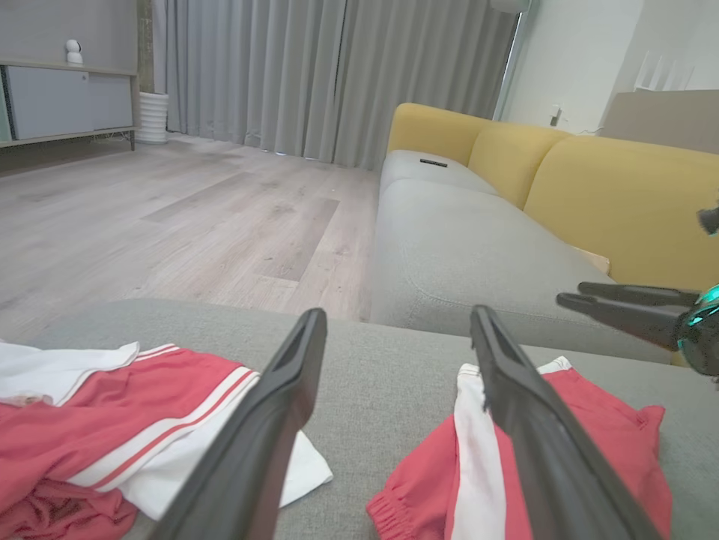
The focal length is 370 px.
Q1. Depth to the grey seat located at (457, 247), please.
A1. About 79.5 centimeters

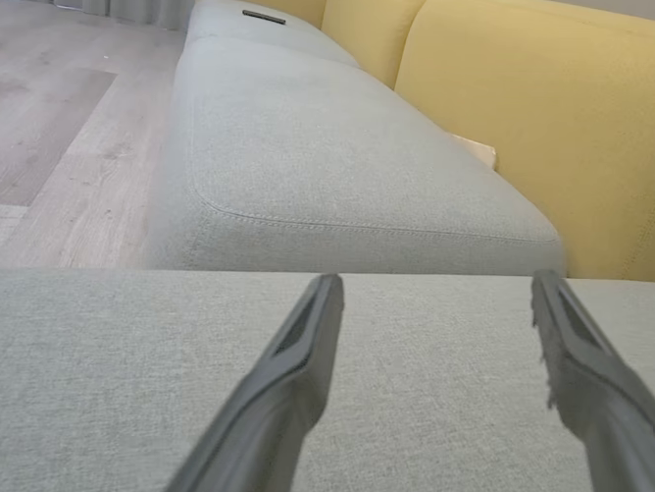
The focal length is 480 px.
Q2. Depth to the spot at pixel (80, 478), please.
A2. About 20.4 centimeters

